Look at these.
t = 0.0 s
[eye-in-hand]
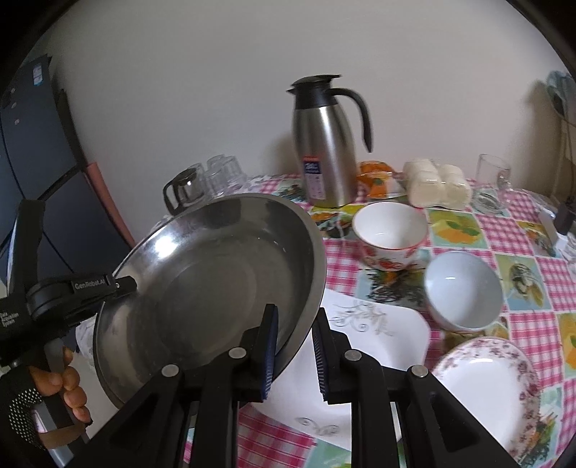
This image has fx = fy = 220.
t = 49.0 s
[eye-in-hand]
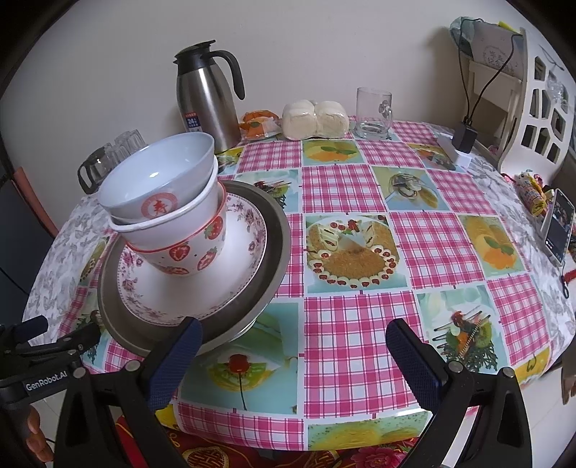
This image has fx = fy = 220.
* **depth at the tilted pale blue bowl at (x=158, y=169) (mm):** 185
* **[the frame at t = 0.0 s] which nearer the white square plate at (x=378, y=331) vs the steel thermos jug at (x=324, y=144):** white square plate
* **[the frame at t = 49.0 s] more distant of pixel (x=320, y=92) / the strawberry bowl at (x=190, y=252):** pixel (x=320, y=92)
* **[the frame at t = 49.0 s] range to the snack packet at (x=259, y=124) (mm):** 442
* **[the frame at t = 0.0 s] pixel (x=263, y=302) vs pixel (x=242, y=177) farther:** pixel (x=242, y=177)
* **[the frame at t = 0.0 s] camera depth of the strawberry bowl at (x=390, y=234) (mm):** 341
